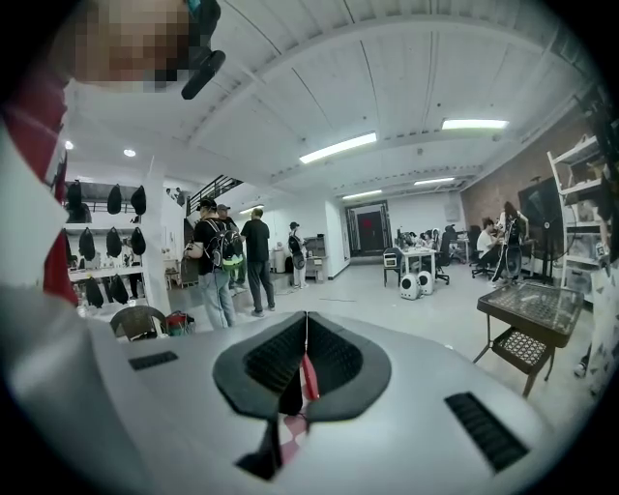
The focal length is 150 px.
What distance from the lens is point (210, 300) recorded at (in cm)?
131.7

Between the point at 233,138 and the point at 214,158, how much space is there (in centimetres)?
61.8

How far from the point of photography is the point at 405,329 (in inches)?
54.08

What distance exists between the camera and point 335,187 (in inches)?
178.38

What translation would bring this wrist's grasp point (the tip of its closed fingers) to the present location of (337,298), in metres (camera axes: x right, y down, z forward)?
(0.540, 1.049, 2.576)

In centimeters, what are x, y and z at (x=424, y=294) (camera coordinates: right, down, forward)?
(201.7, 93.2, 208.6)

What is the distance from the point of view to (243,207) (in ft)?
16.81

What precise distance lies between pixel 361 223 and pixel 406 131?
3.85 m

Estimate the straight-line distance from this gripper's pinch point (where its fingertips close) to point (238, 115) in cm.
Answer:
239.2

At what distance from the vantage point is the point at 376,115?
63.90 inches

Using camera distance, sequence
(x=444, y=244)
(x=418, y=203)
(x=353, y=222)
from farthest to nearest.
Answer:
(x=353, y=222) → (x=418, y=203) → (x=444, y=244)

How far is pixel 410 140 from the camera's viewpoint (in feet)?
6.49

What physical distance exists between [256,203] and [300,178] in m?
2.22

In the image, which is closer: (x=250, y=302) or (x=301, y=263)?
(x=250, y=302)

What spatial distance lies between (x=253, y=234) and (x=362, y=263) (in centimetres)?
490.5

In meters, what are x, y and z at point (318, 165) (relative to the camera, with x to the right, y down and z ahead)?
(0.188, -1.572, 2.801)

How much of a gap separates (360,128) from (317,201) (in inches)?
96.54

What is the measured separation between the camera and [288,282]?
3.87m

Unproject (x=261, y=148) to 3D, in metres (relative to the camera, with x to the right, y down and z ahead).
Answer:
(-0.859, -1.673, 2.272)

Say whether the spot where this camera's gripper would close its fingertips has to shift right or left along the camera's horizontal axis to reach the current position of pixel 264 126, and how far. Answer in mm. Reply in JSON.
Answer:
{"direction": "left", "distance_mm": 657}

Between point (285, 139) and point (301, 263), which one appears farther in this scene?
point (301, 263)

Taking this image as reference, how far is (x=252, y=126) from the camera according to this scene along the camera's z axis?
1714 mm

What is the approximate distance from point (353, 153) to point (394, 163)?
4.742 ft

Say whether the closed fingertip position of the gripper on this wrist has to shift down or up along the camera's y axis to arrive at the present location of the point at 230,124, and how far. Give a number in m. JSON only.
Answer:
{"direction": "up", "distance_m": 1.718}

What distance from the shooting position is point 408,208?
4485mm

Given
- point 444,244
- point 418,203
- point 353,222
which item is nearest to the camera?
point 444,244
